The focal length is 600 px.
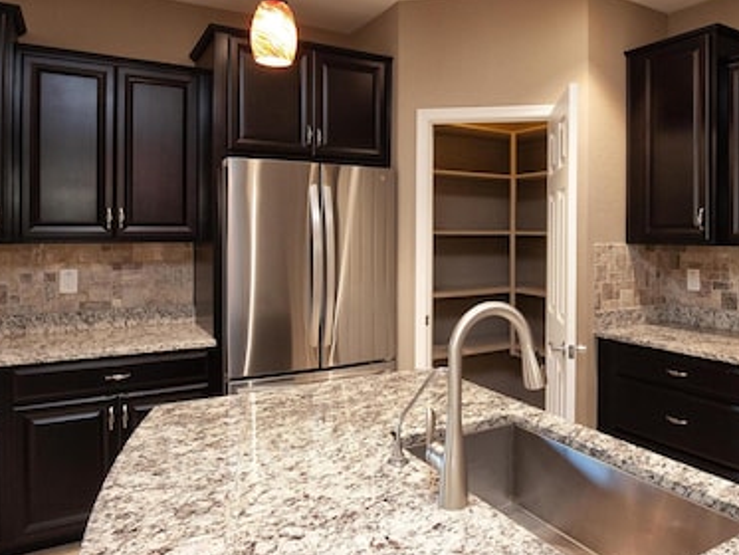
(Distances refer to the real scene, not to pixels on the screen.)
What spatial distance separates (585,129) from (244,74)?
5.96 ft

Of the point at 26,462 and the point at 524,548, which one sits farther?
the point at 26,462

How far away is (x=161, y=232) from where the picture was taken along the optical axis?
3.27 metres

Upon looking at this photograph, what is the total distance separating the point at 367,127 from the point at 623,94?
1469 mm

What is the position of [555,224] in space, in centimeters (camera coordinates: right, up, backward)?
(97, 27, -299)

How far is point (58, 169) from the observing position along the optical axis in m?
3.08

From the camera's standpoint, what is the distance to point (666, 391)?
2.82 m

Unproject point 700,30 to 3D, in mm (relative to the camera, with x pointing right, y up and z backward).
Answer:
(1669, 1244, -2741)

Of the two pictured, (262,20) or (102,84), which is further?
(102,84)

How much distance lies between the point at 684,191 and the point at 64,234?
3.13 metres

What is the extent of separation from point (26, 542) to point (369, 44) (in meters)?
3.10

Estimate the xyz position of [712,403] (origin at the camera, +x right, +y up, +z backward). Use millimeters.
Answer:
(1554, -568, -2582)

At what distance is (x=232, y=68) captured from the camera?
3.07 meters

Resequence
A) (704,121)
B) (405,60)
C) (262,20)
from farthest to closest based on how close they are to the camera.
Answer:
(405,60), (704,121), (262,20)

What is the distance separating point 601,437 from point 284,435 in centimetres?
82

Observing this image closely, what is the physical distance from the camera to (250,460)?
1.45 m

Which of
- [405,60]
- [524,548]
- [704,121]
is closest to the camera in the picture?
[524,548]

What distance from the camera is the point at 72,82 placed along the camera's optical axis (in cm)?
306

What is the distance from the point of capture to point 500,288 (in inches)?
180

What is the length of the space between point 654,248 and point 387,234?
1607 millimetres

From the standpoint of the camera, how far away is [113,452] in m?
3.01

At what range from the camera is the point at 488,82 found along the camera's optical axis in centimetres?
321
